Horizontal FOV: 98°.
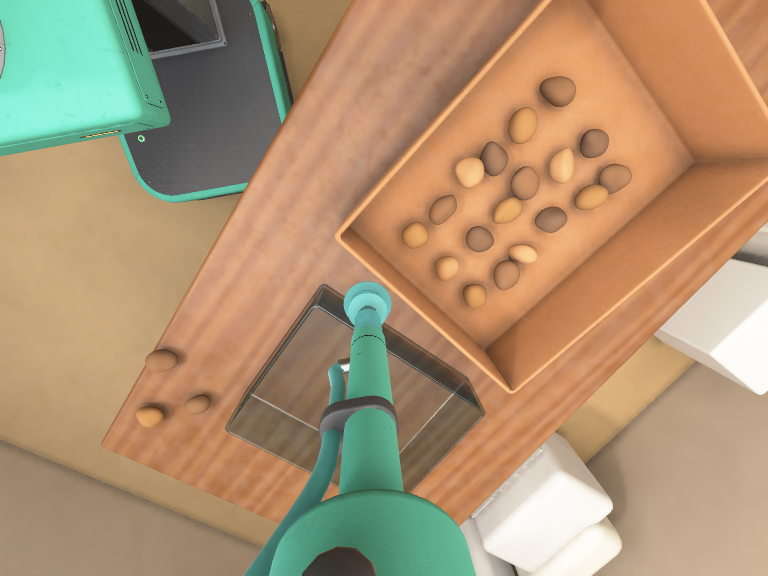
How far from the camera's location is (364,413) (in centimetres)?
11.1

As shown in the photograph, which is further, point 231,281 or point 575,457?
point 575,457

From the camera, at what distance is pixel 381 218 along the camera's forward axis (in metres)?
0.639

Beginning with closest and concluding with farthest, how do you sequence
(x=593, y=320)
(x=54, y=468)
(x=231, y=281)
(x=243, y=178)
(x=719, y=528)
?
(x=593, y=320)
(x=231, y=281)
(x=243, y=178)
(x=719, y=528)
(x=54, y=468)

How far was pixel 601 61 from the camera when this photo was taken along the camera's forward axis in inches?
22.59

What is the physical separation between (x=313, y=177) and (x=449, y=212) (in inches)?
10.13

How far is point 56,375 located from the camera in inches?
58.35

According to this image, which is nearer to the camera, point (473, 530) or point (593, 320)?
point (593, 320)

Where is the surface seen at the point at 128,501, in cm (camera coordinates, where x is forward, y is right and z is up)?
(167.3, -127.5, -106.5)

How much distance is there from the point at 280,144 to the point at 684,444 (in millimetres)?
1989

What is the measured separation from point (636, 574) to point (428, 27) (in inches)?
80.46

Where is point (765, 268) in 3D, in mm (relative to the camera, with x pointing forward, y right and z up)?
(1126, 1281, 65)

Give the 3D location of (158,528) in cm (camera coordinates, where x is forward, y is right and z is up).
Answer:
(165.7, -111.4, -118.8)

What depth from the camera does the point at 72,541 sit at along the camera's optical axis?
56.66 inches

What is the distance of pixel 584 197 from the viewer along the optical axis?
613mm

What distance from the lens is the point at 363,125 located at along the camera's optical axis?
23.39 inches

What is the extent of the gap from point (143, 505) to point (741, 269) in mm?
2789

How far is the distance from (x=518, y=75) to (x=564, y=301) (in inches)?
16.30

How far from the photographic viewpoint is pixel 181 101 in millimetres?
950

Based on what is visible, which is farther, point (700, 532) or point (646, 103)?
point (700, 532)

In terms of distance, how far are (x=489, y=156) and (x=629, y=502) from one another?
1.802 metres

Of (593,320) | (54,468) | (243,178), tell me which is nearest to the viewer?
(593,320)

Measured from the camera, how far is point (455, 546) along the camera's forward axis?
6.5 cm
